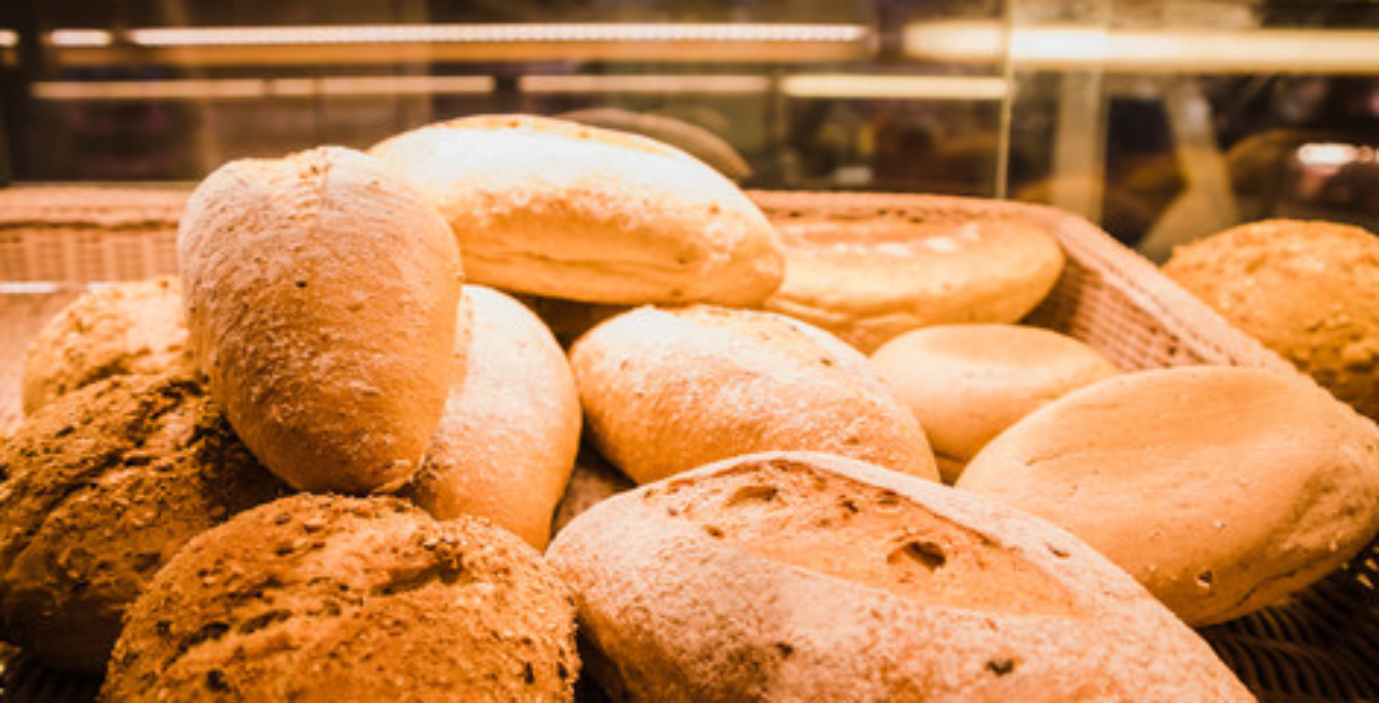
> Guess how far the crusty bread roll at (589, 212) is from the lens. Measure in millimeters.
Maybe 361 millimeters.
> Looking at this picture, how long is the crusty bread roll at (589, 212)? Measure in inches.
My estimate is 6 inches.
